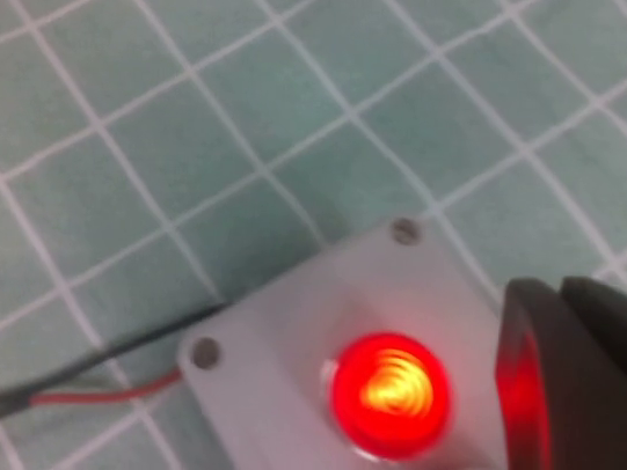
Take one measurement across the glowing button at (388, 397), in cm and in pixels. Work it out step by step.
Real size ≈ 2.6 cm
Endpoints: (330, 397), (450, 397)
Size in pixels = 450 - 330 = 120 px
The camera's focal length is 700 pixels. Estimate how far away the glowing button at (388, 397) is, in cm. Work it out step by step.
Depth = focal length · real size / size in pixels = 700 · 2.6 / 120 = 15.2 cm
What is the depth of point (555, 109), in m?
0.262
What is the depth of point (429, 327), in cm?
17.0
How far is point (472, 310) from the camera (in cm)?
17.2
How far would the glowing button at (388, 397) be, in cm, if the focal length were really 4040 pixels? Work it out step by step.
Depth = focal length · real size / size in pixels = 4040 · 2.6 / 120 = 87.5 cm
